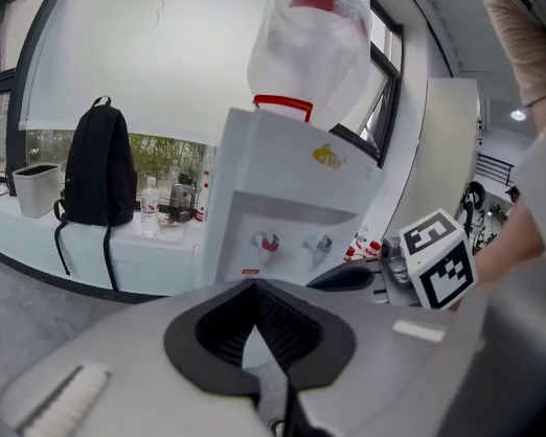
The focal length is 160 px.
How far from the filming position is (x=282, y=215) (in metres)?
0.267

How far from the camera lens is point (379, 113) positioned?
44.26 inches

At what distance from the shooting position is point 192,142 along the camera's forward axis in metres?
0.765

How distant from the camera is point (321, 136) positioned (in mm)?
196

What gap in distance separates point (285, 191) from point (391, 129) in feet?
5.021

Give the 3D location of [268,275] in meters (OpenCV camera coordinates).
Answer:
(-0.008, 0.118, 0.318)

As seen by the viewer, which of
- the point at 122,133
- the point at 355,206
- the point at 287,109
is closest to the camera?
the point at 287,109

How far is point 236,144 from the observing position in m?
0.168

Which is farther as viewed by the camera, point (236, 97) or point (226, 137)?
point (236, 97)

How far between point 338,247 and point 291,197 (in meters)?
0.191

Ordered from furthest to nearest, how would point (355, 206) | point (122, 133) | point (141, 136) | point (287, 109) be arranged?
point (141, 136) → point (122, 133) → point (355, 206) → point (287, 109)

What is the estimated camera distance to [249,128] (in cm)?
16.3

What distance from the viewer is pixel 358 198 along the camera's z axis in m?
0.273

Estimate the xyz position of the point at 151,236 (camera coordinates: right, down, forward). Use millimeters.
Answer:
(-496, 85, 538)

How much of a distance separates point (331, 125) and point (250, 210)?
253mm

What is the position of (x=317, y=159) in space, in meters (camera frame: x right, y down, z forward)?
(0.063, -0.082, 0.209)

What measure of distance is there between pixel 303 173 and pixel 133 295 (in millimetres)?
896

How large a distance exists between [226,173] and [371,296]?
21.4cm

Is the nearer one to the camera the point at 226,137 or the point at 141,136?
the point at 226,137

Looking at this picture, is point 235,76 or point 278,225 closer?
point 278,225

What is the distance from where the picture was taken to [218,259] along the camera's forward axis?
23.5 centimetres

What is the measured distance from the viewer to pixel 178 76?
50.9 cm

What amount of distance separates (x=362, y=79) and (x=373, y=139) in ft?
4.252
